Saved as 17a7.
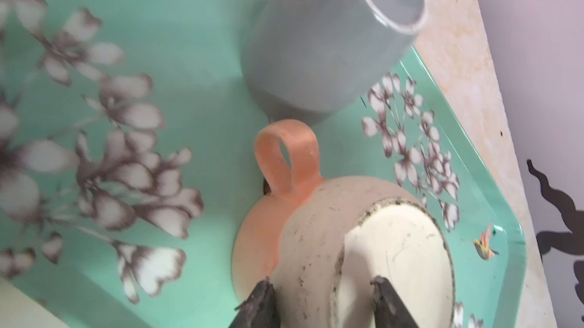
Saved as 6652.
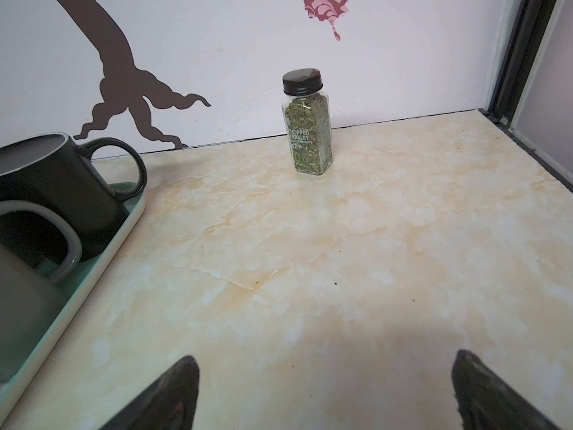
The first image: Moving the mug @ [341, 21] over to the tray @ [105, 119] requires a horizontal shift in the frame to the left.
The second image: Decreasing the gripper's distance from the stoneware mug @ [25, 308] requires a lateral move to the left.
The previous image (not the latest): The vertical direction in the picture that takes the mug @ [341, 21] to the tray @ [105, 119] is down.
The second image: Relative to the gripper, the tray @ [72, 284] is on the left.
